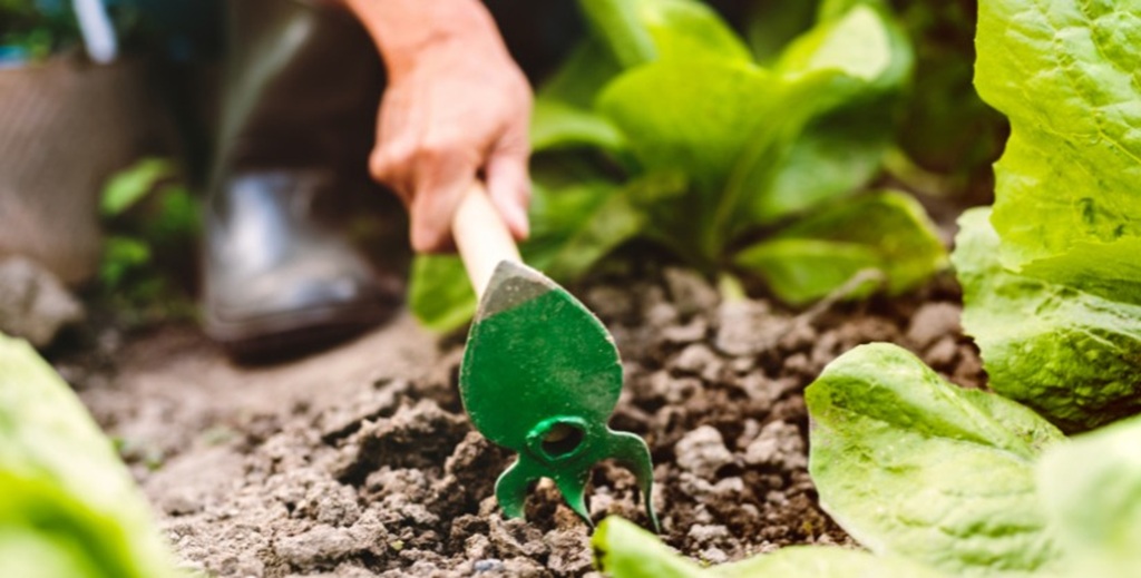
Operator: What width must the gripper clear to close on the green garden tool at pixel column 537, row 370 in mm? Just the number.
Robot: 91
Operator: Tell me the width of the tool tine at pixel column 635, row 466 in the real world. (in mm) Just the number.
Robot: 14
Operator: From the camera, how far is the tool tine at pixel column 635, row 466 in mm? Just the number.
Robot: 919
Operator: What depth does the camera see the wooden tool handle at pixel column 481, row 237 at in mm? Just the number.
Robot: 978
